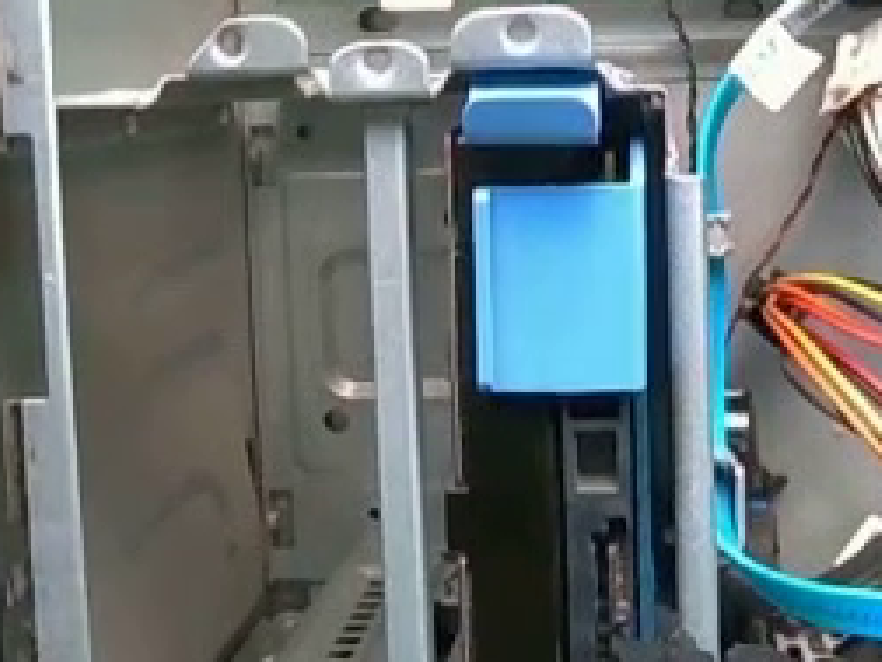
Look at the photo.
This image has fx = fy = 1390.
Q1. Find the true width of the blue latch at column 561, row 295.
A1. 2.1cm.

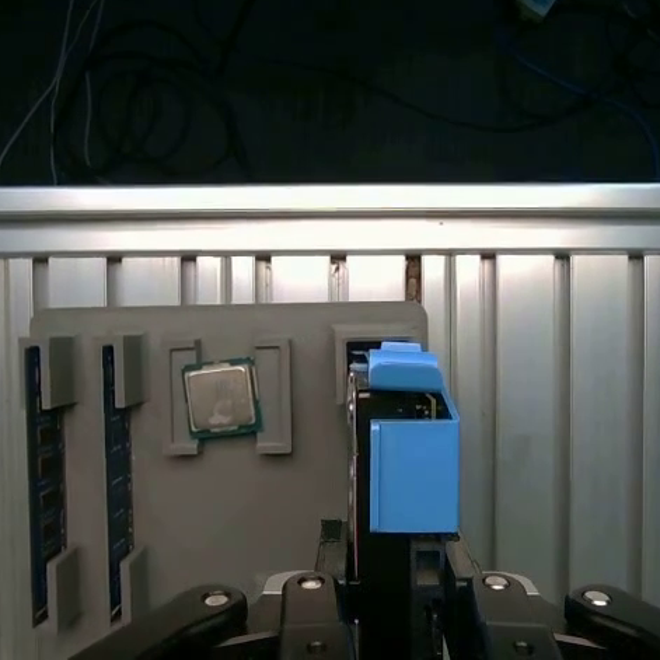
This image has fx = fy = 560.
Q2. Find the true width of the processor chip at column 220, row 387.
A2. 3.4cm.

